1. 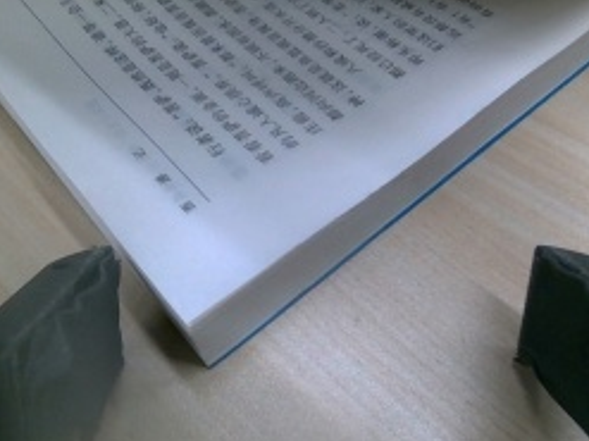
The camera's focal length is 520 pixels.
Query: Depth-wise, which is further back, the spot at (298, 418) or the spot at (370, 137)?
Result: the spot at (370, 137)
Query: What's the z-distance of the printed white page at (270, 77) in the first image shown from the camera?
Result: 12.9cm
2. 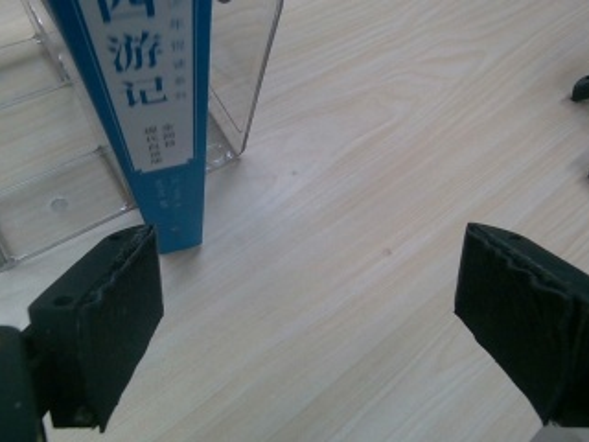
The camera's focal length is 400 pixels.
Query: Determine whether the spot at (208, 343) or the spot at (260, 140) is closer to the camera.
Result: the spot at (208, 343)
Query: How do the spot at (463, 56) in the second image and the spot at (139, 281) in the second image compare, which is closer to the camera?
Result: the spot at (139, 281) in the second image
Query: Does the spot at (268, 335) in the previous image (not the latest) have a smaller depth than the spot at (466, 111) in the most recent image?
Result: yep
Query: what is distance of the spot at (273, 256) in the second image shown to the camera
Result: 26.1cm
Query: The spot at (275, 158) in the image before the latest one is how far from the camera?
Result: 11.5cm
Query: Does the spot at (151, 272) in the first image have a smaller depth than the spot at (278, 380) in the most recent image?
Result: yep
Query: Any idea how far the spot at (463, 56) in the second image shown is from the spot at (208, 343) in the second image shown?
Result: 32.3cm
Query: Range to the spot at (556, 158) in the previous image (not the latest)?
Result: 13.0cm
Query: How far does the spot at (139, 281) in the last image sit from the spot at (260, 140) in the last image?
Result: 21.3cm
